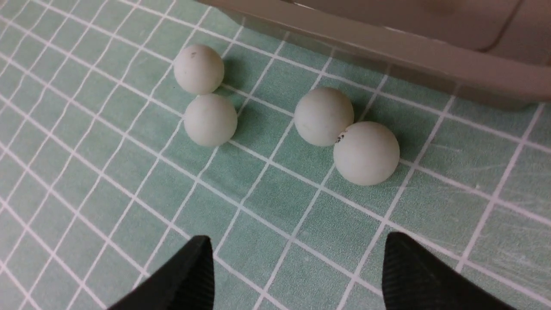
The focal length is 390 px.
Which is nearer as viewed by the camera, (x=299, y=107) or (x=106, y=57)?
(x=299, y=107)

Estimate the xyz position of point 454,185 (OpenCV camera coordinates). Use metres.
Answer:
(0.102, 0.014, 0.234)

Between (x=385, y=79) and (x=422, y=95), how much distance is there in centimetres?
2.9

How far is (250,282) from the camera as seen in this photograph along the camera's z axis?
0.260 metres

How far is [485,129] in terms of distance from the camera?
239mm

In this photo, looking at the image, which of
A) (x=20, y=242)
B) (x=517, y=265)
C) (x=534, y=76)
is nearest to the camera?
(x=534, y=76)

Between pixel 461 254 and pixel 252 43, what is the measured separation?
0.232m

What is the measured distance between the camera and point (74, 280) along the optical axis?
0.316m

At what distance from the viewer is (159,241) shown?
299 millimetres

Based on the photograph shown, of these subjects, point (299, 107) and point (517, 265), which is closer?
point (517, 265)

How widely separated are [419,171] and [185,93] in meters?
0.210

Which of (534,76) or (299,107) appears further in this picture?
(299,107)

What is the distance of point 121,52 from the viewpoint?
0.399 meters

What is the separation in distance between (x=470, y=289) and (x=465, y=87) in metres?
0.182

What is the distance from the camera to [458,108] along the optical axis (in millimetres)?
250

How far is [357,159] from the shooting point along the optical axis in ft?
0.746

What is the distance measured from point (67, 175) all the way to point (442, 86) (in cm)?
32.7

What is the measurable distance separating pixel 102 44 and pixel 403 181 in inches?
13.63

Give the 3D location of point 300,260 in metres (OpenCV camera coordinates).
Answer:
(0.011, 0.063, 0.252)

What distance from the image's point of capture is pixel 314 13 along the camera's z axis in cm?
20.7

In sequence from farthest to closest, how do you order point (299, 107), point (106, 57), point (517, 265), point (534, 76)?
point (106, 57), point (299, 107), point (517, 265), point (534, 76)

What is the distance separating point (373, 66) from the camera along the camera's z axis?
10.92 inches

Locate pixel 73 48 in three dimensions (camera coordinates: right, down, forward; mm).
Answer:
(-231, -125, 432)
